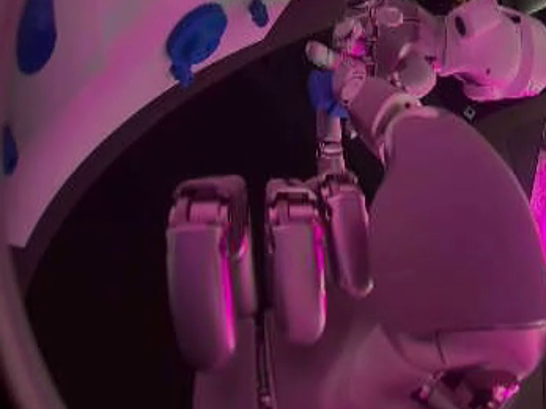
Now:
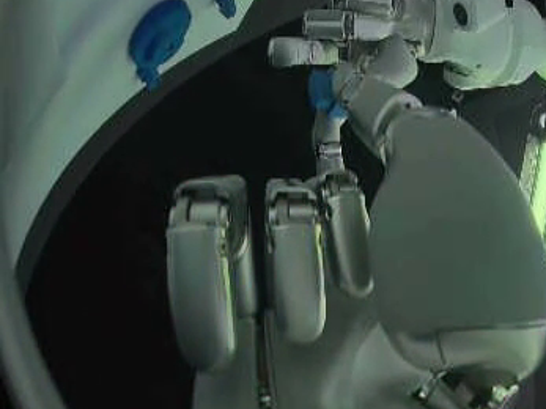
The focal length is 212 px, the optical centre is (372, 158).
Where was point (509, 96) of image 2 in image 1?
[521, 112]
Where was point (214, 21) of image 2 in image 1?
[247, 27]
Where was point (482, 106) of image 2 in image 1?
[495, 121]
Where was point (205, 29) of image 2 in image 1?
[238, 34]
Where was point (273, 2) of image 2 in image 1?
[299, 14]
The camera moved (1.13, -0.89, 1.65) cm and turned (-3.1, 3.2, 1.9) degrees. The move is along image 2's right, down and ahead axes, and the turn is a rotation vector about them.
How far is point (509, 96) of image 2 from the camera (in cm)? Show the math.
Same point in image 1: (521, 112)
Lens distortion: too large to triangulate
Depth ~ 229.4 cm
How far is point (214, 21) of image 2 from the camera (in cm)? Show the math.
Same point in image 1: (247, 27)
Lens distortion: too large to triangulate
Depth ~ 19.4 cm
